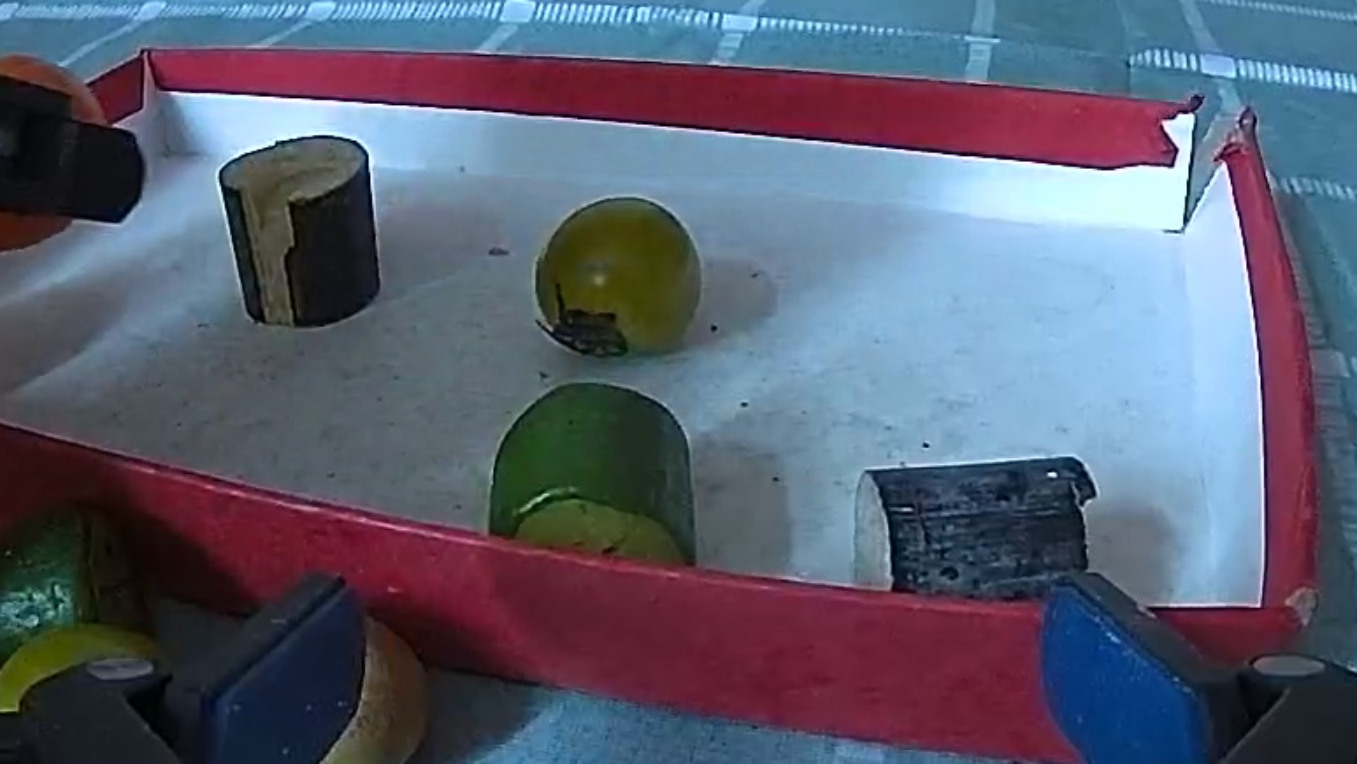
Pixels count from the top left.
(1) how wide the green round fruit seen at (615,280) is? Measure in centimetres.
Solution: 3.4 cm
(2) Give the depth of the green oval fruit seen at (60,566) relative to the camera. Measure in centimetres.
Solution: 17.8 cm
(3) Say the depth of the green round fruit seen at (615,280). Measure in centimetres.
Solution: 26.2 cm
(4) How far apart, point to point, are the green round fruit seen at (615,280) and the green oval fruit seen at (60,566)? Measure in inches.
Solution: 4.9 in
